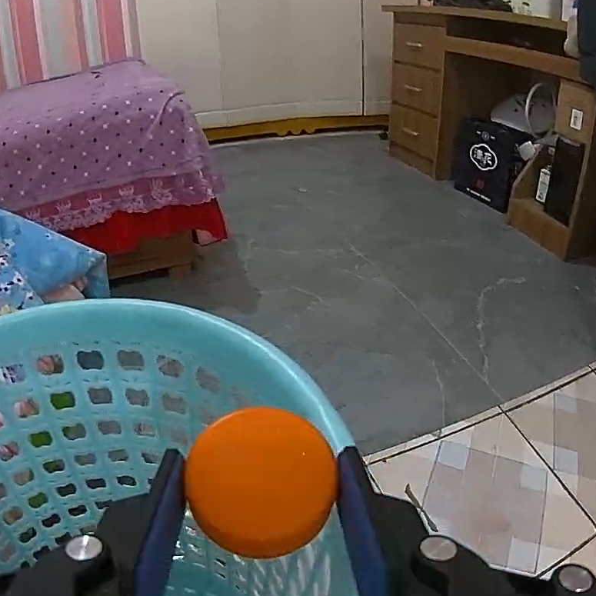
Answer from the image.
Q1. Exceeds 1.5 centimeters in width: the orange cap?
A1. yes

